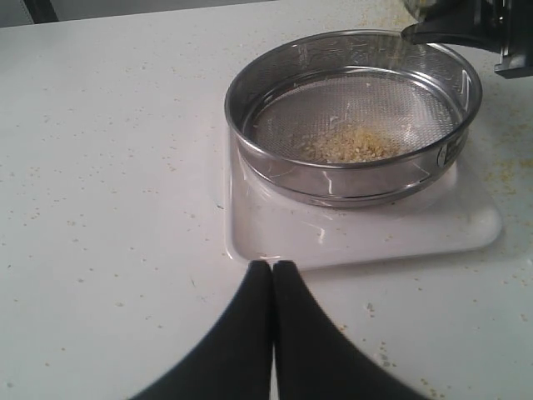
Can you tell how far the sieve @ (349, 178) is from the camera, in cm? The estimated depth of the sieve @ (349, 178) from the camera is 28.0 centimetres.
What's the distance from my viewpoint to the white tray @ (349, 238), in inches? The camera sees the white tray @ (349, 238) at a depth of 11.7 inches.
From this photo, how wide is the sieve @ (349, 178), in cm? The width of the sieve @ (349, 178) is 18.8 centimetres.
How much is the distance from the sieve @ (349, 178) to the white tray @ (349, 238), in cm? Measured in 3D, the distance from the sieve @ (349, 178) to the white tray @ (349, 238) is 4.7 centimetres.
